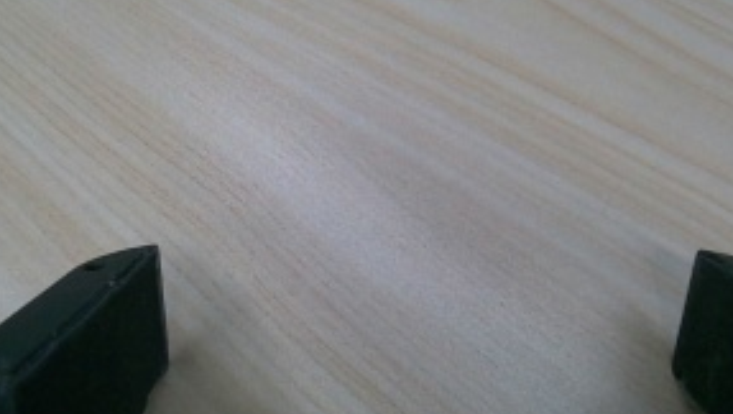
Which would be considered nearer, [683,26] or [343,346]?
[343,346]

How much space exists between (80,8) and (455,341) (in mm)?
123

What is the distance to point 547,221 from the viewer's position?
0.366 ft

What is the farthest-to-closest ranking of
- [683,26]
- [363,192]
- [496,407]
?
[683,26] > [363,192] > [496,407]

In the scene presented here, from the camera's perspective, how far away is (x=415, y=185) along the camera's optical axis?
0.380 ft

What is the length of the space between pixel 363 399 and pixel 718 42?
0.396ft

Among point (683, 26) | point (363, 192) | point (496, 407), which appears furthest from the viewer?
point (683, 26)

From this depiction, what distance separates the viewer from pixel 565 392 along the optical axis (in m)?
0.095

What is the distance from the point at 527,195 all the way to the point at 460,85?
31mm

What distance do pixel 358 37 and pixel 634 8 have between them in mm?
70

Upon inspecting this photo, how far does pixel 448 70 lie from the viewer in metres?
0.131

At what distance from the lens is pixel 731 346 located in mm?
73

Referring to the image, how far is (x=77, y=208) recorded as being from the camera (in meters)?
0.113

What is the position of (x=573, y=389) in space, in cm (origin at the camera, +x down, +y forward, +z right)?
(3.2, 9.5, 3.6)

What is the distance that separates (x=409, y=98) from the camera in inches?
5.01

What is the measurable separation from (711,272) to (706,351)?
0.038ft

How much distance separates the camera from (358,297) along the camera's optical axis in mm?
104

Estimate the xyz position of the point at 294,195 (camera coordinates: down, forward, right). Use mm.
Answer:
(-2, 115, -15)

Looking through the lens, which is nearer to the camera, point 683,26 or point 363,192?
point 363,192

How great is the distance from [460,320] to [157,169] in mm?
70

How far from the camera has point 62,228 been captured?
0.364 feet

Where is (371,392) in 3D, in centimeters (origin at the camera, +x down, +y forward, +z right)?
(3.2, 9.5, 0.1)
